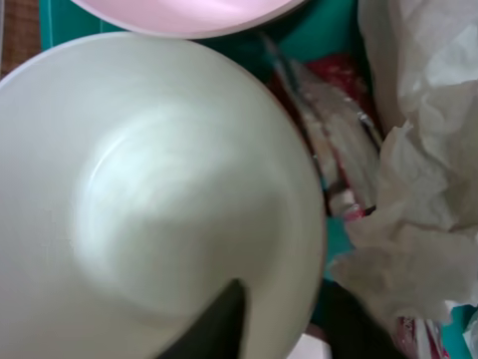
**Question:** Facing the same way as the lens, would the white bowl at (144, 193) be off to your right or left?
**Answer:** Left

**Question:** Drag the white bowl at (144, 193) horizontally toward the nearest side edge of the frame. Which of its sides is at the back, left or right?
**Answer:** Right

